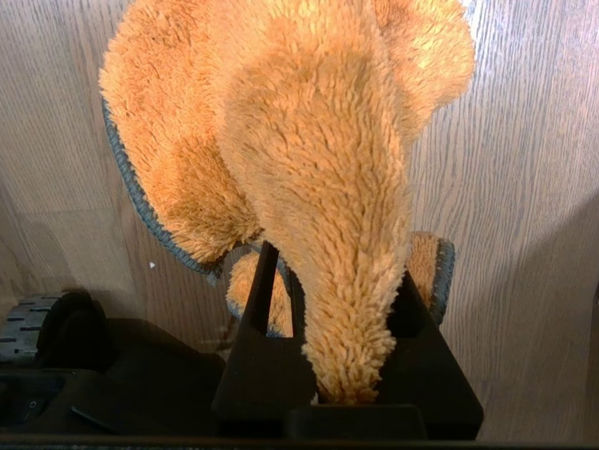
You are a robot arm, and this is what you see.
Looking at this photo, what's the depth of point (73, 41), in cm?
~40.6 centimetres.
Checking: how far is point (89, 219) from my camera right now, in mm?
~489 millimetres.
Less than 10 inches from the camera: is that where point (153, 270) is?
No.
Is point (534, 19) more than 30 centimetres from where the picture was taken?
Yes.
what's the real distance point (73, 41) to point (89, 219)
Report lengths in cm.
~20.2 centimetres.
